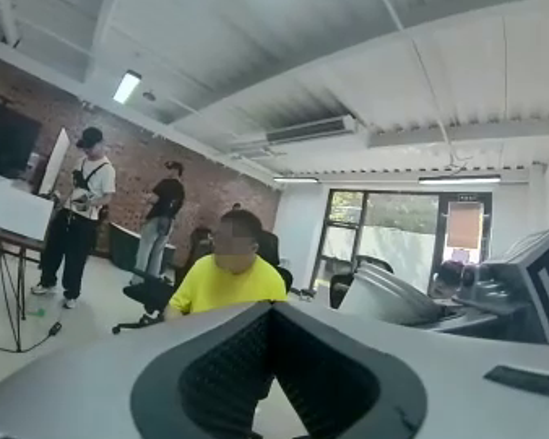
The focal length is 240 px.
**Question:** Looking at this photo, would you say the point at (445,210) is nearer to the camera than the point at (431,134)? Reply YES or NO.
**Answer:** NO

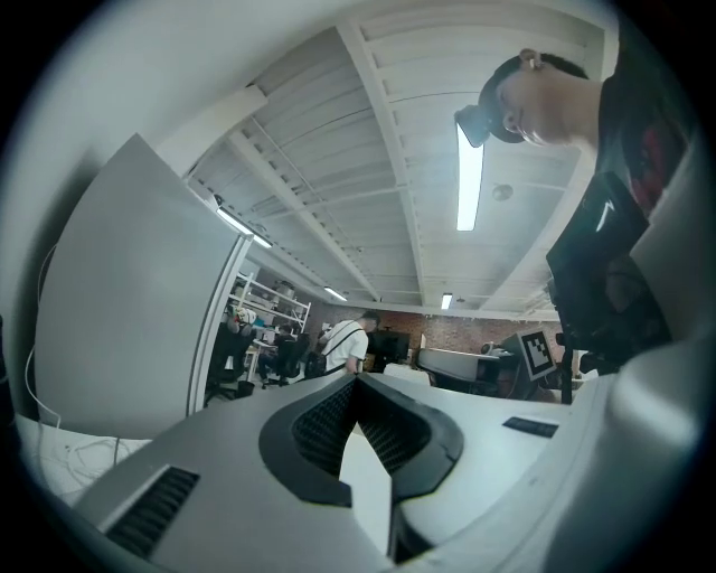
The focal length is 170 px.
**Question:** Looking at this photo, would you say the point at (241,356) is nearer to the camera than the point at (248,214)? Reply YES or NO.
**Answer:** YES

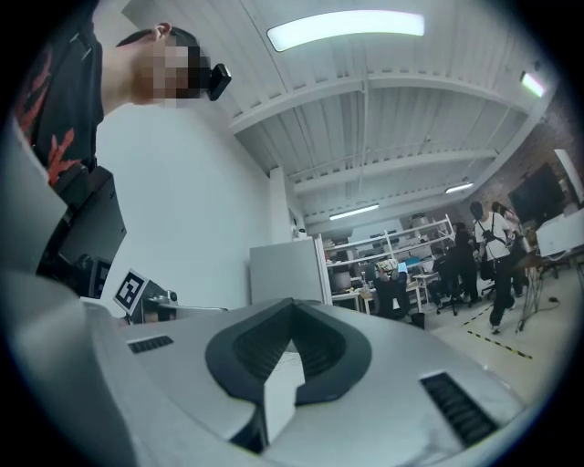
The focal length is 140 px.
**Question:** Looking at this photo, would you say the point at (314,150) is nearer to the camera than the point at (297,175)? Reply YES or NO.
**Answer:** YES

